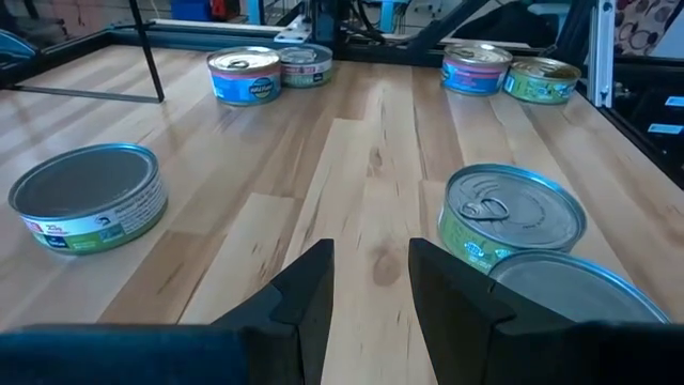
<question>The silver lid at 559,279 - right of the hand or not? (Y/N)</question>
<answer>Y</answer>
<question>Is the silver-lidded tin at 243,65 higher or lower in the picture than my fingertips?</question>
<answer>In the picture, the silver-lidded tin at 243,65 appears higher than the fingertips.</answer>
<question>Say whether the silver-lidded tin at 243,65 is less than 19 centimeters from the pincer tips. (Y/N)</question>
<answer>N</answer>
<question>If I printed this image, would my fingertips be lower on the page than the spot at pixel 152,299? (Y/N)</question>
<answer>N.</answer>
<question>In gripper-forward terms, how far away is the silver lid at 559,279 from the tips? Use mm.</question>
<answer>Around 55 millimeters forward.</answer>
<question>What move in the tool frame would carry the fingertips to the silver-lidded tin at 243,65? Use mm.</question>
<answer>You'd move 125 millimeters left, 60 millimeters up and 317 millimeters forward.</answer>
